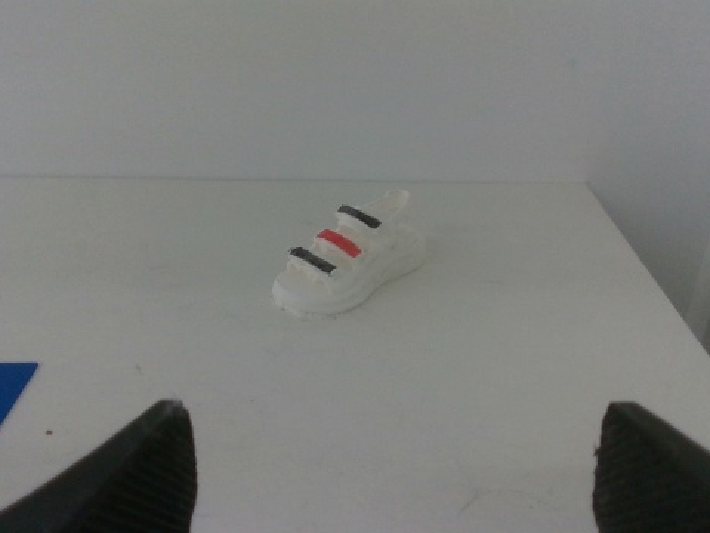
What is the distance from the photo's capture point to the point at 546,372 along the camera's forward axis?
1.253 ft

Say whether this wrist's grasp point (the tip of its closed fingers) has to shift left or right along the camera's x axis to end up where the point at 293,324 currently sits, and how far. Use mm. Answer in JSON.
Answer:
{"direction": "left", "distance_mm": 46}

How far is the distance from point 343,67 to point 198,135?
15.0 centimetres

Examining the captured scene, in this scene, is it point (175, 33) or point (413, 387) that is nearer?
point (413, 387)

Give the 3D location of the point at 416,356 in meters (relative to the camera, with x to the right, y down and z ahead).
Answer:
(0.036, 0.053, 0.394)

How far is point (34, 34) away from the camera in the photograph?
0.584 m

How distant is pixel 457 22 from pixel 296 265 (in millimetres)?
290

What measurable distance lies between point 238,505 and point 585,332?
0.239m

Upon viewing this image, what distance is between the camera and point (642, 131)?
2.072 feet

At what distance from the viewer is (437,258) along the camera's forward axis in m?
0.506

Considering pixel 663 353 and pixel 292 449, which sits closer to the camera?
pixel 292 449

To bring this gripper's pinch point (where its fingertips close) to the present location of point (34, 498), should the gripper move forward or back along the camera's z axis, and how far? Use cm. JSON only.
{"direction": "back", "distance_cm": 3.9}

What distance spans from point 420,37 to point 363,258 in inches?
9.87

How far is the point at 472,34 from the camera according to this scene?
588mm

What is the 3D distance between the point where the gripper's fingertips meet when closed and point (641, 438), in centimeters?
4.0

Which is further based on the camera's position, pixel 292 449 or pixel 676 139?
pixel 676 139

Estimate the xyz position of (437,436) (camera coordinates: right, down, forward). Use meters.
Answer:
(0.041, 0.085, 0.335)

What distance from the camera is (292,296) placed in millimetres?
427

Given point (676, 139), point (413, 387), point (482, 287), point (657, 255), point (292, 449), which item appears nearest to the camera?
point (292, 449)

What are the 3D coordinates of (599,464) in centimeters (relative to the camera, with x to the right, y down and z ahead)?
(4.3, 3.5, 11.7)

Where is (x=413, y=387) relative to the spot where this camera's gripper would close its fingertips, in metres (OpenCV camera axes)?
(0.025, 0.034, 0.250)

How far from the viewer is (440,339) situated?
410 mm

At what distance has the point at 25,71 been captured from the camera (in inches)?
23.56

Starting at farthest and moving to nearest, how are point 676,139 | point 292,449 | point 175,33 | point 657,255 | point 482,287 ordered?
point 657,255, point 676,139, point 175,33, point 482,287, point 292,449

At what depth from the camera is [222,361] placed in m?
0.388

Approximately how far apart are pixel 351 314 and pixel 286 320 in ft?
0.139

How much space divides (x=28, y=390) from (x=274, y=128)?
1.124ft
